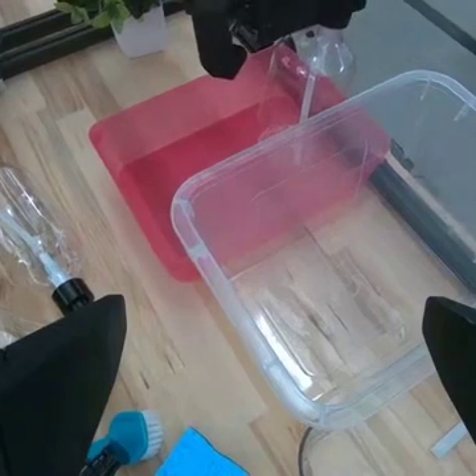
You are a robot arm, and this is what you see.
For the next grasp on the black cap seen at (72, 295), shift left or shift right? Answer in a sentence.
In the photo, the black cap seen at (72, 295) is found to the left of the gripper.
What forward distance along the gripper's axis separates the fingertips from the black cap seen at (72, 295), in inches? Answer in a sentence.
For the fingertips to be even with the black cap seen at (72, 295), the arm must advance 9.0 inches.
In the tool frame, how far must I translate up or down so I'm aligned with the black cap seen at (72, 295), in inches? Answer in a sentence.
The TCP, moving up or down in gripper coordinates to center on the black cap seen at (72, 295), needs to go 4.6 inches down.
